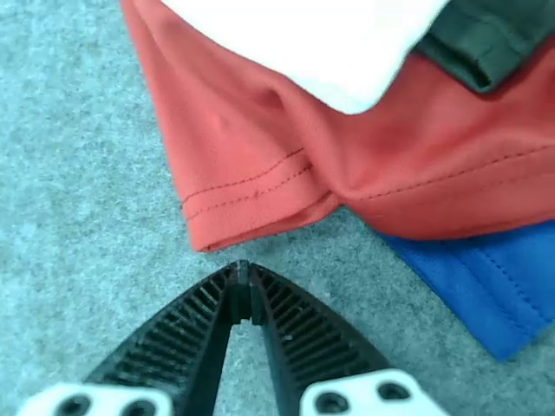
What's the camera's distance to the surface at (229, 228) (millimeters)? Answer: 129 millimeters.
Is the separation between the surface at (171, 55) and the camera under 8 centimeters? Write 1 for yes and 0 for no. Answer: 0
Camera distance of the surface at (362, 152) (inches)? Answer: 4.8 inches.
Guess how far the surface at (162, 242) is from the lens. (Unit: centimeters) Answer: 14.0 centimeters.
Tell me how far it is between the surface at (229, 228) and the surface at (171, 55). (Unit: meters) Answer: 0.064 meters.
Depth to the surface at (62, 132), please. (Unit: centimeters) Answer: 14.8 centimeters.
